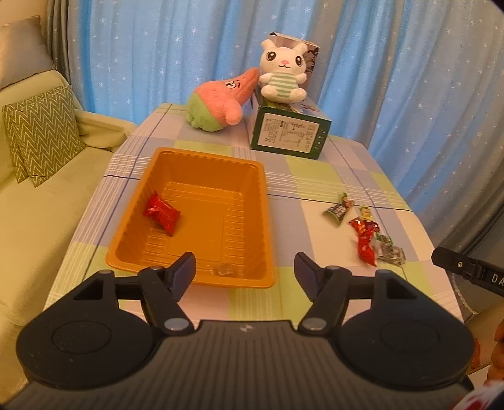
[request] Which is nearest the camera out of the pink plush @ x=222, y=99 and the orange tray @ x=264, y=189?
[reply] The orange tray, it seems.
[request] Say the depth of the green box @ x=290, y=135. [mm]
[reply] Depth: 604 millimetres.
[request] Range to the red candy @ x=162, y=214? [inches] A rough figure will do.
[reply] It's 14 inches away.
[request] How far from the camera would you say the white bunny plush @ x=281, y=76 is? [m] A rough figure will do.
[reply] Somewhere near 0.54 metres.
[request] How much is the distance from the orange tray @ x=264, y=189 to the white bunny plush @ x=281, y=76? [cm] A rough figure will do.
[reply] Straight line: 33 centimetres.
